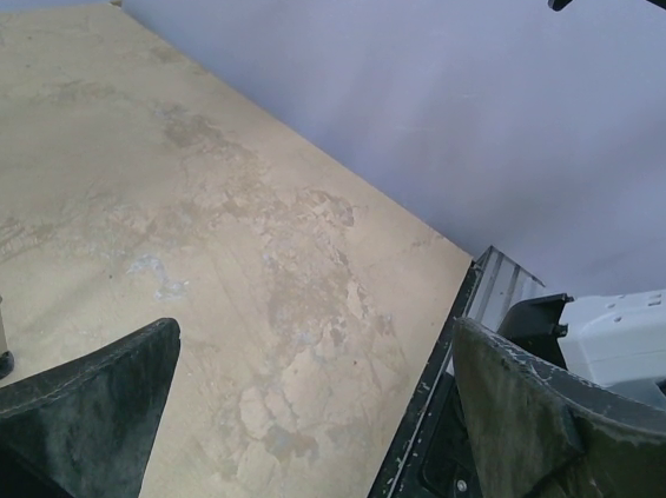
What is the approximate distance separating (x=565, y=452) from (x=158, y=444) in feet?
1.074

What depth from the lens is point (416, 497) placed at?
0.383 metres

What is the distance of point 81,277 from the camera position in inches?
15.73

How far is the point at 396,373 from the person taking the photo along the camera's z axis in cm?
46.8

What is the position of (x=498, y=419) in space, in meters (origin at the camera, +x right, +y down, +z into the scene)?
(0.039, 0.040, 0.106)

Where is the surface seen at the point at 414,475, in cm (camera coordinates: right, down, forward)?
(7.1, 19.8, 39.6)

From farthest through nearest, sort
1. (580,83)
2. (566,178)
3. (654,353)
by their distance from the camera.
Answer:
1. (566,178)
2. (580,83)
3. (654,353)

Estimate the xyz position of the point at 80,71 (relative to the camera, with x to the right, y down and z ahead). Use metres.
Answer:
(-0.324, -0.228, 0.590)

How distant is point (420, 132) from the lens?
65.0 centimetres

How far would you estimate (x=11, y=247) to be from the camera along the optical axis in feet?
1.287

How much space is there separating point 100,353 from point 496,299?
0.578 meters

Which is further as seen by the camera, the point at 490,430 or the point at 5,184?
the point at 5,184

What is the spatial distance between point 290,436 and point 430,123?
0.453m

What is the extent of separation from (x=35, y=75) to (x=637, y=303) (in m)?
0.668

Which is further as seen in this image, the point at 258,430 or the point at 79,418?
the point at 258,430

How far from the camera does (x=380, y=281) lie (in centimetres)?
55.0

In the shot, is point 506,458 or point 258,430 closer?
point 506,458

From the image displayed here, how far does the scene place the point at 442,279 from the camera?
60.3 centimetres

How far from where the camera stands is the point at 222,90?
695mm

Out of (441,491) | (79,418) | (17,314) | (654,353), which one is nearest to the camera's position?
(79,418)

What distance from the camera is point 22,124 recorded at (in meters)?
0.490

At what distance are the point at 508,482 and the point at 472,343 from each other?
37 millimetres

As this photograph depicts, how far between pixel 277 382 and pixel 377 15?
0.480 meters
